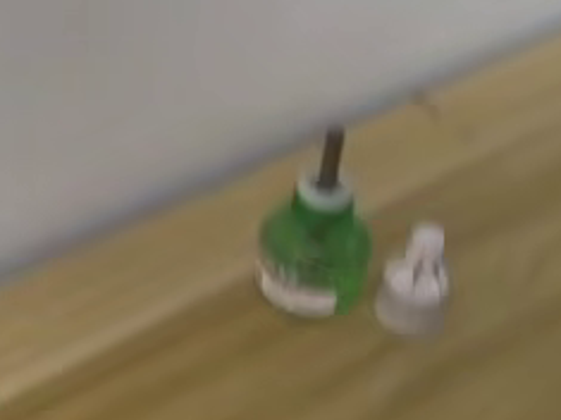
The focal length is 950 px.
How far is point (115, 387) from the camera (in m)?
0.35
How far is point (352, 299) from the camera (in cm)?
37.9
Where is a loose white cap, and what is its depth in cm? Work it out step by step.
Pixel: (411, 287)
Opposite edges: (411, 230), (411, 335)
Size in pixels = 335 - 230 = 105 px
Real size ≈ 4.1 cm
Depth = focal length · real size / size in pixels = 950 · 4.1 / 105 = 37.1 cm
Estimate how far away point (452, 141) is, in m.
0.47
